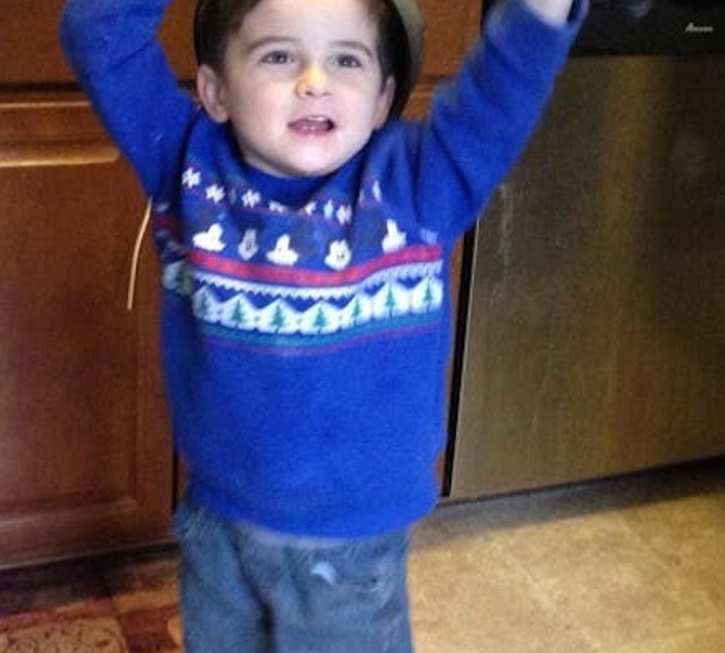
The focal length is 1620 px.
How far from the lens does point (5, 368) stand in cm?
189

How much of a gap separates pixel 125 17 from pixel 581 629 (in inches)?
44.1

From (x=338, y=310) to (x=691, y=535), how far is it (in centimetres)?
117

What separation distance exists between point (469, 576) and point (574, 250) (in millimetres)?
454

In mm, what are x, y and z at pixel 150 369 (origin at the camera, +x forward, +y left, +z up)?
(1958, 256, -52)

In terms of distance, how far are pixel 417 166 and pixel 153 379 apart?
2.58 feet

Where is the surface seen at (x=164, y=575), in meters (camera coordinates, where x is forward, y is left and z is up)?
(2.11, 0.26, -0.32)

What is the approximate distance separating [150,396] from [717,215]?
792 millimetres

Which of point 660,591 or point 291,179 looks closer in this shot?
point 291,179

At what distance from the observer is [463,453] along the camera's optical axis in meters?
2.19

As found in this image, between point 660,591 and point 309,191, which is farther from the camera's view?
point 660,591

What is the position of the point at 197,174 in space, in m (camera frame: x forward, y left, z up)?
(1.28, 0.13, 0.12)

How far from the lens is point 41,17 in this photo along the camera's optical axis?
5.64ft

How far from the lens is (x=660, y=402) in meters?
2.27

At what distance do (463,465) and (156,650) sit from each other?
0.50 m

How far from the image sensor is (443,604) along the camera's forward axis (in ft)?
6.83

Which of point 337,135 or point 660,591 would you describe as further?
point 660,591

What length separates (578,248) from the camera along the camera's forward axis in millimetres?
2102

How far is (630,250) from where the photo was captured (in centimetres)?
213

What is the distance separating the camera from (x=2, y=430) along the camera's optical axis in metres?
1.92

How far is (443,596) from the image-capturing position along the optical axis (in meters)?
2.10
